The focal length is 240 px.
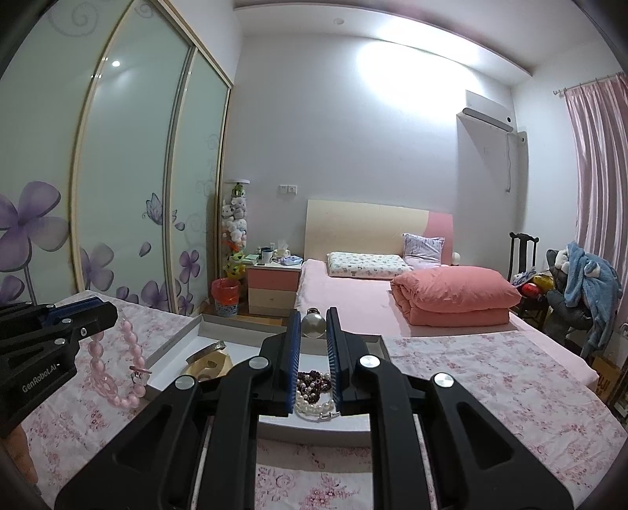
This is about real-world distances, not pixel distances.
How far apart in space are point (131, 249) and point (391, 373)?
4.765 feet

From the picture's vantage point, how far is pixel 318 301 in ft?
4.475

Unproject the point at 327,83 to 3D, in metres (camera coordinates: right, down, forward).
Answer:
(0.134, -1.724, 1.994)

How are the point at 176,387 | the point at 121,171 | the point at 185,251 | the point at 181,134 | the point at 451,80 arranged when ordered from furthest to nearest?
1. the point at 451,80
2. the point at 185,251
3. the point at 181,134
4. the point at 121,171
5. the point at 176,387

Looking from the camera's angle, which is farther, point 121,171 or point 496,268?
point 496,268

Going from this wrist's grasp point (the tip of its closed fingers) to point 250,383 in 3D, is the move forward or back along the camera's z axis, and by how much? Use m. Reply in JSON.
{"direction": "back", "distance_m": 0.062}

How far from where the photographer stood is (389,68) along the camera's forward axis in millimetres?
1929

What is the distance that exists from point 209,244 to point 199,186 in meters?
0.567

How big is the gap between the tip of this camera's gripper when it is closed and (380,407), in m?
0.075

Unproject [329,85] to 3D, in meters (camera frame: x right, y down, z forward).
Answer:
(0.157, -1.700, 1.999)

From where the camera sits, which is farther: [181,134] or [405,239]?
[405,239]

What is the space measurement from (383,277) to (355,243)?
20.19 inches

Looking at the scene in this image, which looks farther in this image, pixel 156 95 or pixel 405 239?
pixel 405 239

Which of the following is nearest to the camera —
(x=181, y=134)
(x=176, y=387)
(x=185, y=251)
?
(x=176, y=387)

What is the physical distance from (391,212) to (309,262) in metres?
0.888

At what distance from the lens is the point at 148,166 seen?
44.59 inches

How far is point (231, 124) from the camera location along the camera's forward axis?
2.087 metres

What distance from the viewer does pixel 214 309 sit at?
203.7 cm

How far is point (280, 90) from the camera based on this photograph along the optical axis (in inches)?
79.45

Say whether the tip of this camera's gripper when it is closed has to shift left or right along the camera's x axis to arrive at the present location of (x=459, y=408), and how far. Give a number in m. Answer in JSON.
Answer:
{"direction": "right", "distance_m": 0.044}

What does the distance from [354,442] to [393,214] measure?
2.154 m

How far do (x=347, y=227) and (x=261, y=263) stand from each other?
32.43 inches

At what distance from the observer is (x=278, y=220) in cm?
224.9

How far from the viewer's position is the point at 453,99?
1957 millimetres

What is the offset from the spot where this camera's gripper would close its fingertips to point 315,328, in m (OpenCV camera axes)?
(0.000, 0.001, -0.010)

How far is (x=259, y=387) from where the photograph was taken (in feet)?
0.227

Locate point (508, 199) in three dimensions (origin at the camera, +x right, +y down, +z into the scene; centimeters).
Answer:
(231.4, -65.6, 212.9)
